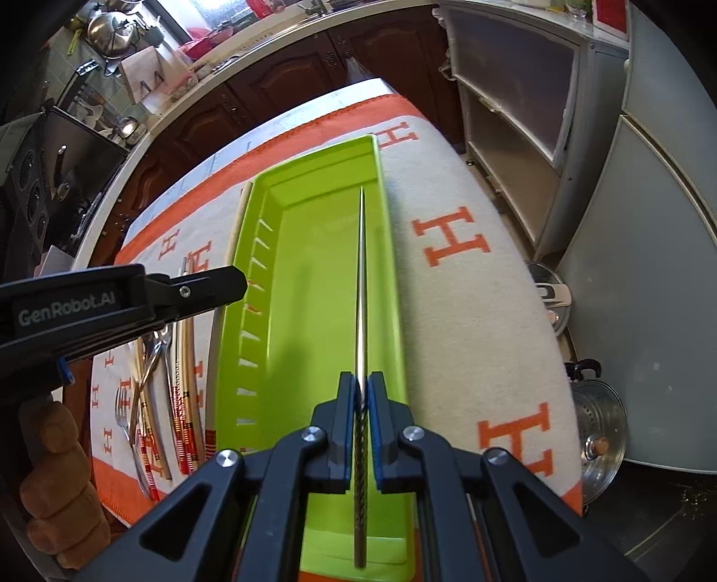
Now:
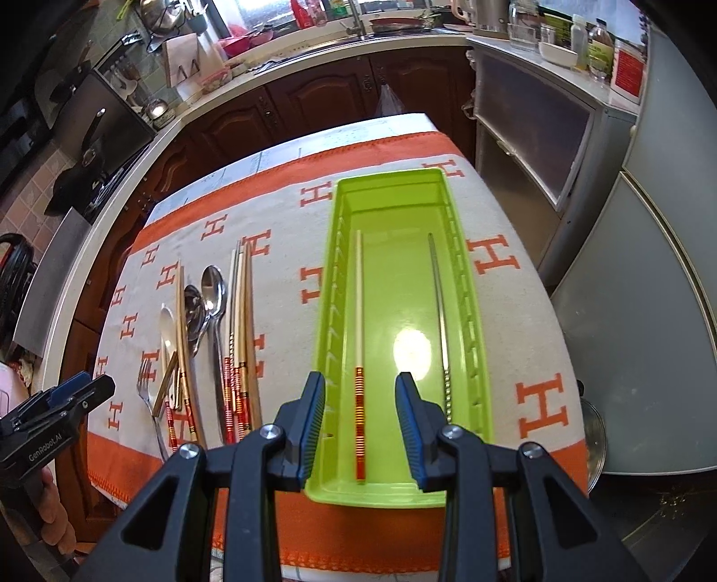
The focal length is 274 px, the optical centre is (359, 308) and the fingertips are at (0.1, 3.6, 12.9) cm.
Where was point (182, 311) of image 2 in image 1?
[139, 341]
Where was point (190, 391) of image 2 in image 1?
[151, 420]
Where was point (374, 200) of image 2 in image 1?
[304, 189]
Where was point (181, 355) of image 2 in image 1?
[141, 385]
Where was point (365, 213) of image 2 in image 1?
[298, 206]
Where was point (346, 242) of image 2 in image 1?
[271, 247]
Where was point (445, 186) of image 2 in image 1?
[375, 157]
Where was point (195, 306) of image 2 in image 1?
[149, 334]
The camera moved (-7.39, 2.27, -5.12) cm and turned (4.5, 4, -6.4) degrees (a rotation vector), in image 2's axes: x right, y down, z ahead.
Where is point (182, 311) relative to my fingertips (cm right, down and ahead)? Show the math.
Same point in image 1: (139, 341)
Lens distortion: too large to triangulate
Estimated depth: about 27.9 cm
Right of the camera: about -21.2 cm
Down from the camera: about 0.4 cm
From the fingertips = (right, down, depth) - fingertips = (-21.2, 0.4, 27.9) - (0.1, 3.6, 12.9) = (-21.3, -3.2, 15.0) cm
If I closed now, would that point be between the fingertips? no
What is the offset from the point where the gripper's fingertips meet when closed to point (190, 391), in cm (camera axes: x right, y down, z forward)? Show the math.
Same point in image 1: (151, 420)
Lens distortion: too large to triangulate
Estimated depth: about 24.0 cm
Right of the camera: about -17.8 cm
Down from the camera: about 8.7 cm
From the fingertips = (right, down, depth) - fingertips = (-17.8, 8.7, 24.0) - (0.1, 3.6, 12.9) = (-17.9, 5.1, 11.1) cm
If I closed now, would that point be between the fingertips? no
